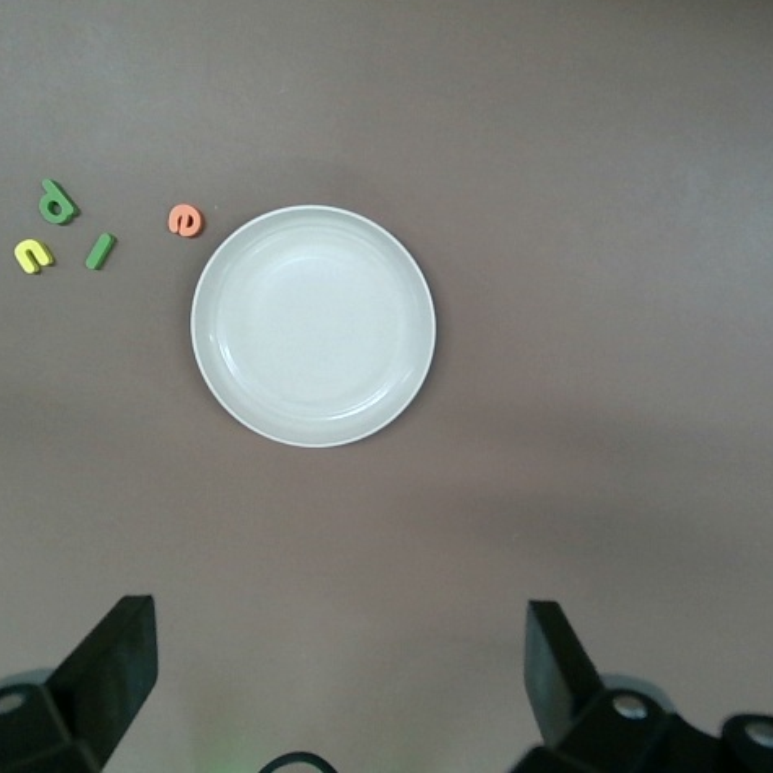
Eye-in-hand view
Edge to edge, the beige plate spans 20 centimetres.
